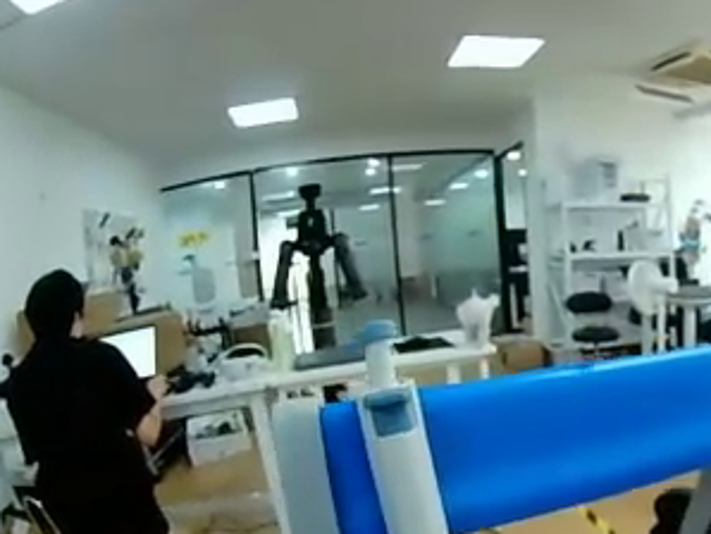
Q1. Guess how far point (442, 354) is from the lens.
A1. Approx. 1.71m

Q2. In terms of distance to the camera, which is greater: point (139, 232) or point (416, 232)?
A2. Point (416, 232)

Q3. Farther one, point (499, 91) or point (354, 199)?
A3. Point (354, 199)

Q4. Say the depth of point (163, 213).
A4. Approx. 5.73m

Q5. How far back from the lens is point (163, 218)?
A5. Approx. 5.73m

Q6. Can you measure point (442, 354) to point (416, 232)?
A6. Approx. 4.33m

